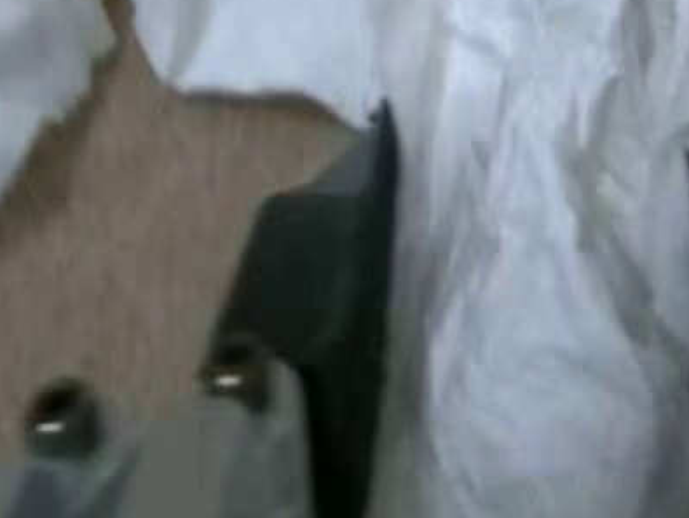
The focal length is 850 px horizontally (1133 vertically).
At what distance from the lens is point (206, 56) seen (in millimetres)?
141

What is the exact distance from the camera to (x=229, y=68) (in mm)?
140

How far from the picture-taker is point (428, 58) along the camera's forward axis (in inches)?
4.98

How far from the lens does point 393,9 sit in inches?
5.21

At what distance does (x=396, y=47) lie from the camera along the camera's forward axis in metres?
0.131

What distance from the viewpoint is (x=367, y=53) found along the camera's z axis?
13.6 centimetres

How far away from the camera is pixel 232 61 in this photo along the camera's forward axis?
0.460 feet

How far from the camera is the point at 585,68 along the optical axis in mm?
118

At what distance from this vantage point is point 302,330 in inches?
3.67
